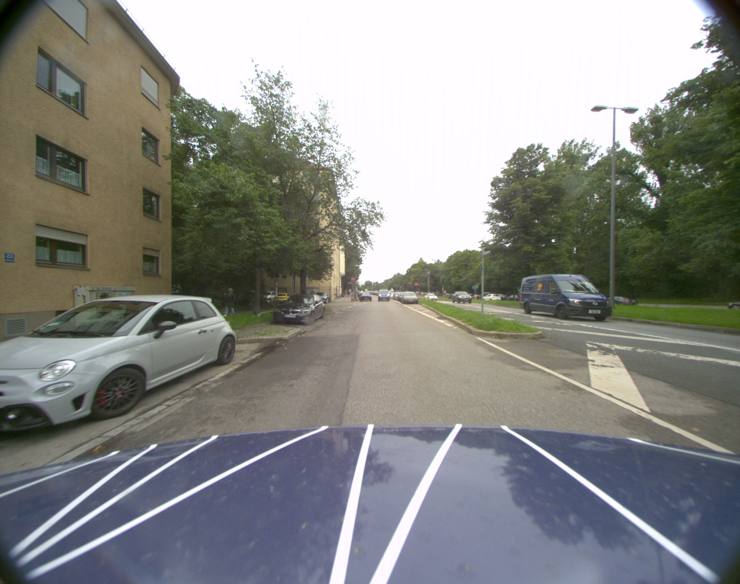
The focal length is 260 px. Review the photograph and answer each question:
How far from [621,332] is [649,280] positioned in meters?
45.0

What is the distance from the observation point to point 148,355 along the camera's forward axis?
3699 mm

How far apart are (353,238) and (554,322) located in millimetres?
13921

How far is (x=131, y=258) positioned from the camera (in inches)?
448

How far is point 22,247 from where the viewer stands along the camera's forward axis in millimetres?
7676

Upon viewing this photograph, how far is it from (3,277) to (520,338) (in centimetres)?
1462

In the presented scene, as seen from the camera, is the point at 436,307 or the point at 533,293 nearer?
the point at 533,293

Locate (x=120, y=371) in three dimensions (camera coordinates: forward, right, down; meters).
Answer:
(3.28, -3.16, 0.97)

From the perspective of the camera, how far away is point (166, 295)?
13.4 metres

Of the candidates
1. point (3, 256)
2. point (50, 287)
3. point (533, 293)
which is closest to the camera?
point (3, 256)

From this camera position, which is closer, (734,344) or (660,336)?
(734,344)

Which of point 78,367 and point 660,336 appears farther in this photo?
point 660,336

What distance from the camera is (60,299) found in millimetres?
8657

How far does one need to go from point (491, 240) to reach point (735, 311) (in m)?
25.4

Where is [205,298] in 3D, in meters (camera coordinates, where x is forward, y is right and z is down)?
(24.05, -15.36, 0.30)

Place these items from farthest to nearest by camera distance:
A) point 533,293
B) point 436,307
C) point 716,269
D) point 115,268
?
point 716,269 → point 436,307 → point 533,293 → point 115,268

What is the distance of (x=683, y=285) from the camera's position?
36.9m

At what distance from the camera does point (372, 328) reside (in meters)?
11.2

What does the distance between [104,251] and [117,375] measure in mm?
10425

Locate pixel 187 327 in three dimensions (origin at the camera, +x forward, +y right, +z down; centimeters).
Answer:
(475, -337, 59)

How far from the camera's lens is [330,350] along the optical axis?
24.4ft

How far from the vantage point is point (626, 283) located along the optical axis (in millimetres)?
42992

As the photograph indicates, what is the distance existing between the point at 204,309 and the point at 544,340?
9.13 meters
